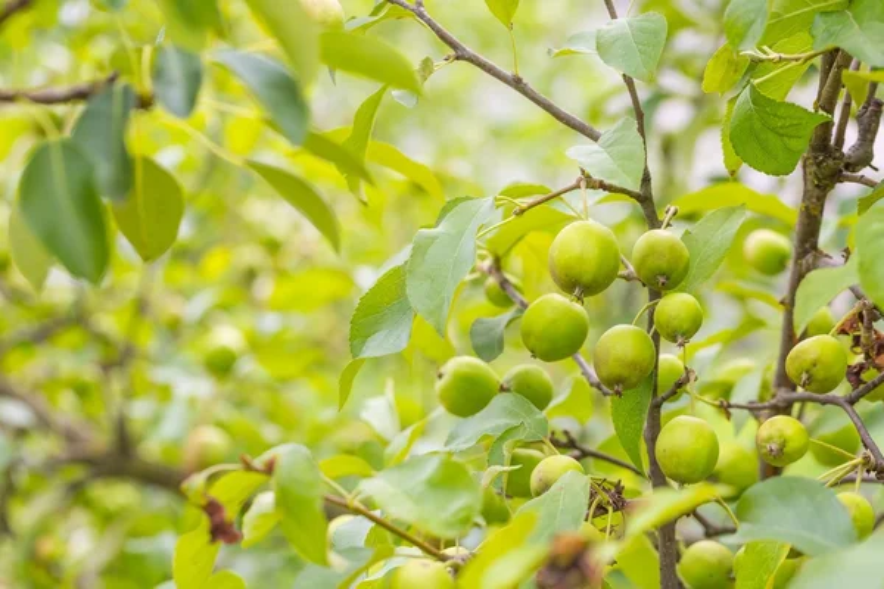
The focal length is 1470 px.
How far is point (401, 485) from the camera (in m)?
0.63
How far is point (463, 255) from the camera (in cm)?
69.2
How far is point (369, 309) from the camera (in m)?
0.75
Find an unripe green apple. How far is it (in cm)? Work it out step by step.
Pixel: (584, 258)
Edges: (572, 293), (597, 223)
Span in pixels = √((597 - 572)² + (293 - 223)²) = 74 px
Actual span ≈ 3.6 cm
Depth = focal length · actual span / span in pixels = 1470 · 3.6 / 74 = 71.5 cm
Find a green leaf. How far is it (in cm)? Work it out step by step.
Pixel: (65, 208)
Edges: (43, 145), (93, 283)
Span in pixels = √((93 - 43)² + (283 - 145)²) = 147 px
Actual span ≈ 5.9 cm
Depth = focal length · actual span / span in pixels = 1470 · 5.9 / 147 = 59.0 cm
